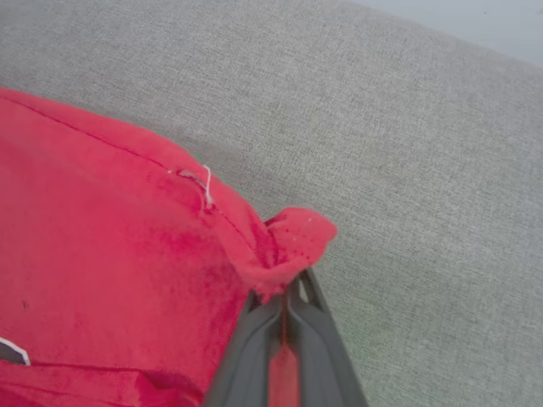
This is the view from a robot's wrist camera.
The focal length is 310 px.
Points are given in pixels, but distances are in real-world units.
Euclidean pixel (25,166)–pixel (343,212) - 183 millimeters
pixel (273,28) z-depth - 240 millimeters
pixel (243,8) depth value - 248 millimeters
